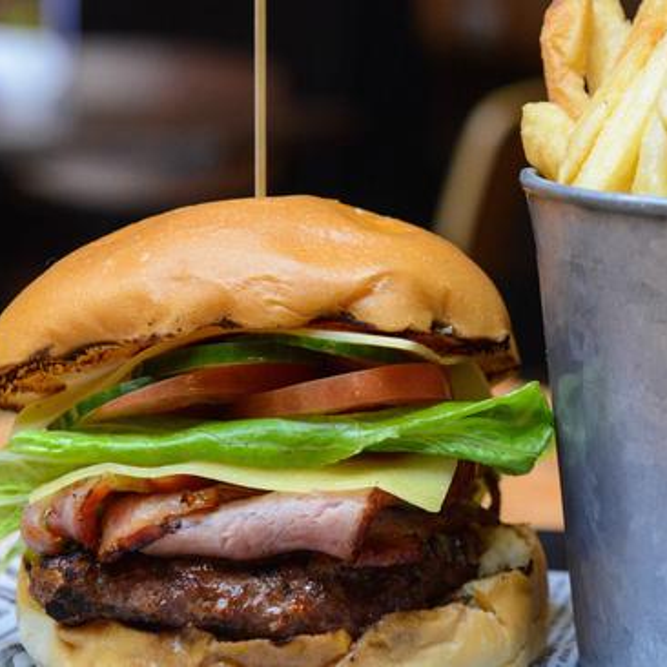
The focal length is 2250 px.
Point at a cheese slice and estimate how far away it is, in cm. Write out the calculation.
Pixel: (336, 476)
Opposite edges: (33, 491), (452, 476)
Size in the image = sqrt((452 - 33)^2 + (491 - 476)^2) = 419 px
True size ≈ 8.9 cm
Distance from the camera = focal length * true size / size in the image = 2250 * 8.9 / 419 = 47.8 cm
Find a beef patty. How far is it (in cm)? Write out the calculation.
Pixel: (252, 589)
Opposite edges: (33, 596), (474, 574)
Size in the image = sqrt((474 - 33)^2 + (596 - 574)^2) = 442 px
True size ≈ 9.3 cm
Distance from the camera = focal length * true size / size in the image = 2250 * 9.3 / 442 = 47.3 cm
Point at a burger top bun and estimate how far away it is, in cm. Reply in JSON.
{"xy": [239, 290], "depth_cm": 46.8}
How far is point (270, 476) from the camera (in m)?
0.475
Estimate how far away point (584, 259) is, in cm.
45.9
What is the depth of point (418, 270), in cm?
48.4
